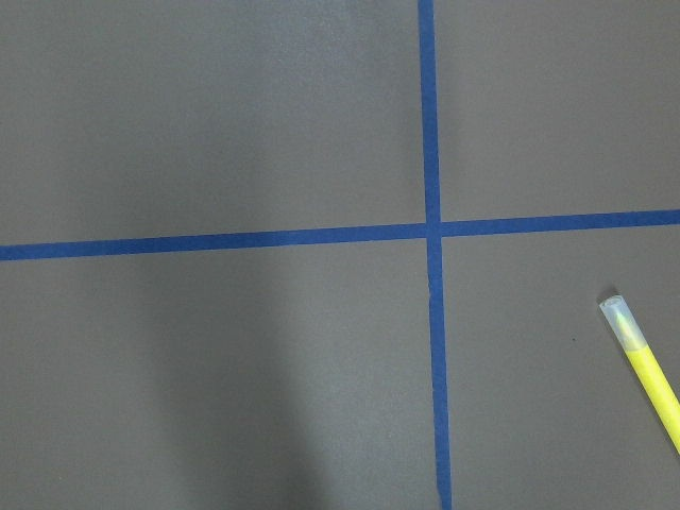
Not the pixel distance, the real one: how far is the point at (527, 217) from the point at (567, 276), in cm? 5.0 centimeters.
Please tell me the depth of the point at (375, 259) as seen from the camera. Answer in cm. 33.1 centimeters.
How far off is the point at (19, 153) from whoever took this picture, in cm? 32.2 centimeters.
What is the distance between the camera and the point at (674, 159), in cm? 33.0 centimeters.
